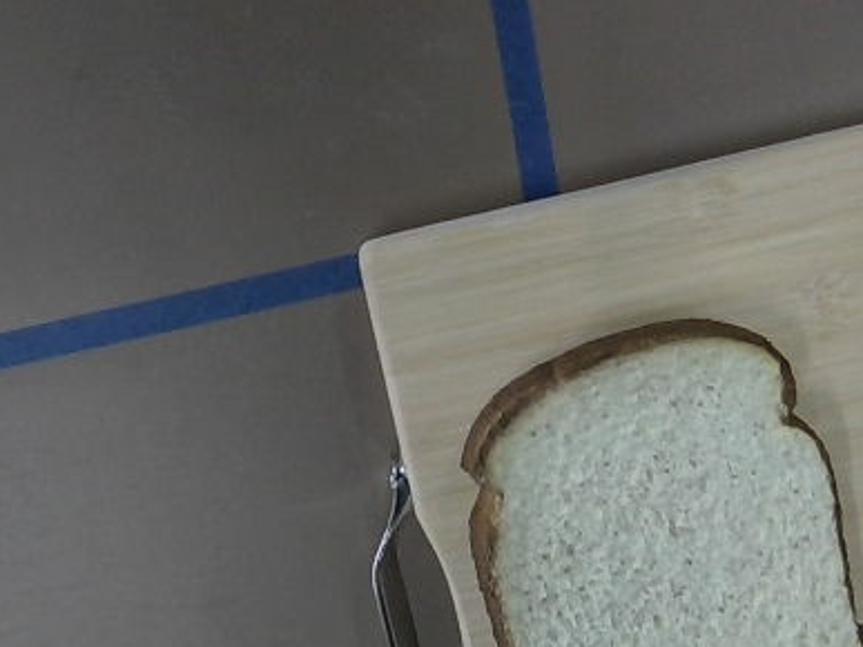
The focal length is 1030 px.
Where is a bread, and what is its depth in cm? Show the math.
Position in the image: (658, 545)
Edge pixels: (485, 597), (834, 494)
Size in pixels = sqrt((834 - 485)^2 + (597 - 494)^2) = 364 px
Physical size ≈ 10.4 cm
Depth = focal length * physical size / size in pixels = 1030 * 10.4 / 364 = 29.4 cm
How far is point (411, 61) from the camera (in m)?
0.274
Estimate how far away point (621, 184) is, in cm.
28.2
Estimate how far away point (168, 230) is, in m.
0.284
